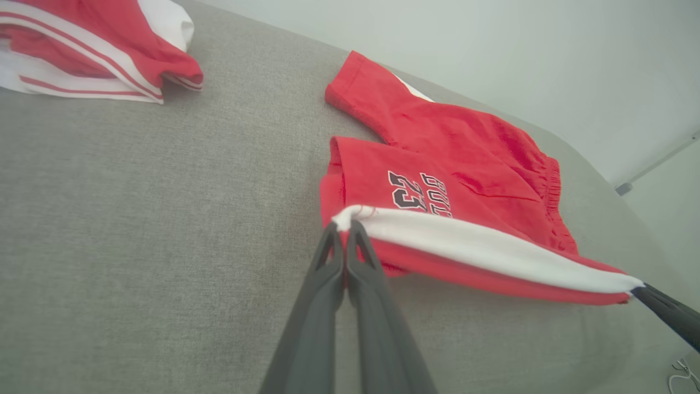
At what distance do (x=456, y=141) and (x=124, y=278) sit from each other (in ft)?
1.025

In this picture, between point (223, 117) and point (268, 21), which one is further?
point (268, 21)

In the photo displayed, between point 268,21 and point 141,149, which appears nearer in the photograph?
point 141,149

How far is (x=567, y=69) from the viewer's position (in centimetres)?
71.4

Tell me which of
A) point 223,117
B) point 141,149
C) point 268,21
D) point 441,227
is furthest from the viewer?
point 268,21

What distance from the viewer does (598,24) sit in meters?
0.628

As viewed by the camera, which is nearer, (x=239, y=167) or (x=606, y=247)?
(x=239, y=167)

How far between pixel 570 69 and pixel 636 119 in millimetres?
447

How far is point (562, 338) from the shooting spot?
24.6 centimetres

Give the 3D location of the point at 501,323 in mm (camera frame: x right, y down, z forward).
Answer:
(128, 96, 224)

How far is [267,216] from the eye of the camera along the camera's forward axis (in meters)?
0.185

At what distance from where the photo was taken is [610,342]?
27.4 cm

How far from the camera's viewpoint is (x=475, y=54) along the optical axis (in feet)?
2.149

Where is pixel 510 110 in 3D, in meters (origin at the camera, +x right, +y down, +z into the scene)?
(0.487, -0.302, 0.799)

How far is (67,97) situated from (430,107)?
12.98 inches

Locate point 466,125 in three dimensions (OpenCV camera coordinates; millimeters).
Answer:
(140, -102, 319)

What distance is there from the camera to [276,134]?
22.9 centimetres

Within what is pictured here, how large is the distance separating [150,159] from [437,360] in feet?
0.791

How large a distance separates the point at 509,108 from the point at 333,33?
565mm

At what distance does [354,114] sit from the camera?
0.270 m

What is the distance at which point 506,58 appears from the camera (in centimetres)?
67.2

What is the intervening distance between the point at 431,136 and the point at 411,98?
0.061 meters

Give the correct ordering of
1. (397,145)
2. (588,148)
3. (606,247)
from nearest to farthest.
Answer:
(397,145) → (606,247) → (588,148)
